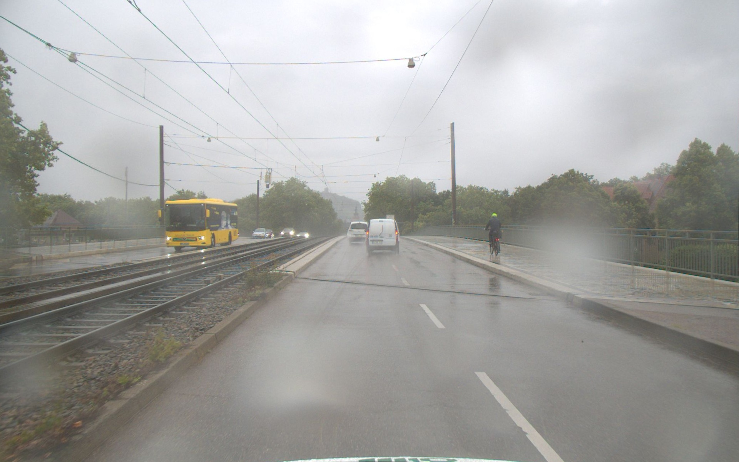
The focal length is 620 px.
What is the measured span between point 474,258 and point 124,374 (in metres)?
21.8

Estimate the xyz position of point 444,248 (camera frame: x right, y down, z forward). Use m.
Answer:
(4.10, 1.19, 36.78)

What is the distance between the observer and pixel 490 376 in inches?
262

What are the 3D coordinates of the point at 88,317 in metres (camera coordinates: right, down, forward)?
(-4.91, 1.46, 10.64)

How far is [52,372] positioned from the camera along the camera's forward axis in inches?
266

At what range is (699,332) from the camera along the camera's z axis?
874 centimetres

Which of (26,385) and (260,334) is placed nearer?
(26,385)

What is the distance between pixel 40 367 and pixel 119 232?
48.9 m

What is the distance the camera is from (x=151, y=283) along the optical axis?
16132 millimetres

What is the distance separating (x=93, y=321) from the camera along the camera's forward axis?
1026cm

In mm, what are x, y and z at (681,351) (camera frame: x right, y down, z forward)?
(4176, 1611, 8473)

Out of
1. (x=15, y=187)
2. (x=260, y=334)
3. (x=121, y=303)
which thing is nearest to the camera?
(x=260, y=334)

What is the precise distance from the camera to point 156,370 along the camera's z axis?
6170 mm

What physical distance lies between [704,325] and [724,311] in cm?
171

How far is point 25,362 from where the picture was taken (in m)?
7.33

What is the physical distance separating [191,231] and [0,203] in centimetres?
1068

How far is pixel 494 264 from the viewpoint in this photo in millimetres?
22899

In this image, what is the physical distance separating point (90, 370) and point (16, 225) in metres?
35.6

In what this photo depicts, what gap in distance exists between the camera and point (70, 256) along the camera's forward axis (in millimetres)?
33585

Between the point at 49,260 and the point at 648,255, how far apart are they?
91.2 feet

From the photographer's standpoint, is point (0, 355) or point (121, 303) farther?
point (121, 303)

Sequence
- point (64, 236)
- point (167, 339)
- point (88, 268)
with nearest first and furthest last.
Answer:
1. point (167, 339)
2. point (88, 268)
3. point (64, 236)

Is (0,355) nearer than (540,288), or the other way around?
(0,355)
